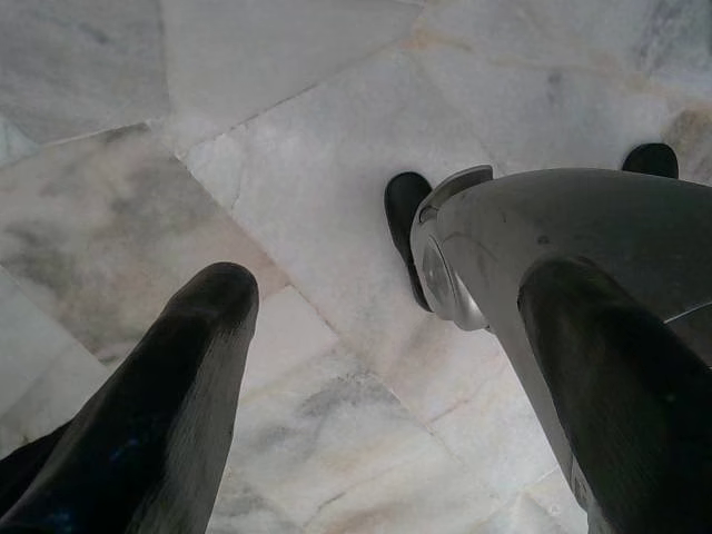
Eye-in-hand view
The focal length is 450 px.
Query: how far away is point x=320, y=405 from the camera in this shot
[cm]
Result: 64.7
Query: how far away is point x=684, y=85 from the camera in this shot
[cm]
Result: 54.4
Query: how far away is point x=221, y=37 from the camera in this shot
[cm]
Result: 53.6
Query: how far away is point x=361, y=502 from the camera in this shot
[cm]
Result: 68.4
